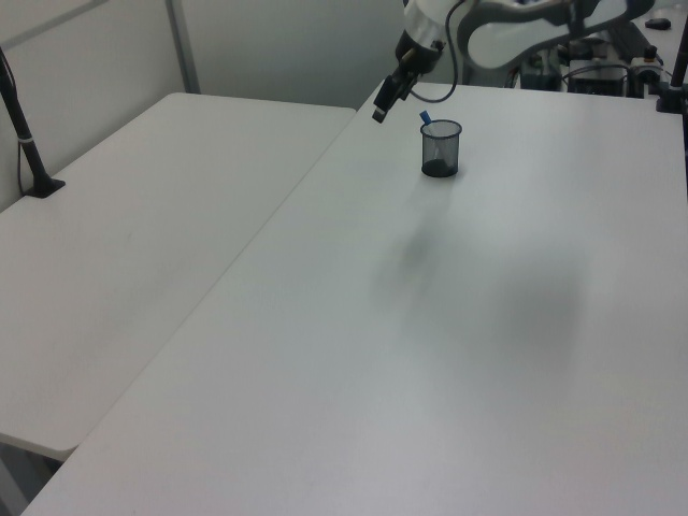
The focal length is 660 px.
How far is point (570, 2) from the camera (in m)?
0.86
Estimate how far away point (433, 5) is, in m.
0.99
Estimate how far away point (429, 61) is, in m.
1.08
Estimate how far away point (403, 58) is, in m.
1.08
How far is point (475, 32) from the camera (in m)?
0.91
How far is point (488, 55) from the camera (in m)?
0.92
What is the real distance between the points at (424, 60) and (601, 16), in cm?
29.7
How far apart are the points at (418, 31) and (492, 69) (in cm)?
15.7
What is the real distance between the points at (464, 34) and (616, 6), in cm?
19.9
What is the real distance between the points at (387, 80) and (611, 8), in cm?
36.4
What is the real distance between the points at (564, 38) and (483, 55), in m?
0.11
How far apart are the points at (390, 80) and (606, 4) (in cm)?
35.7
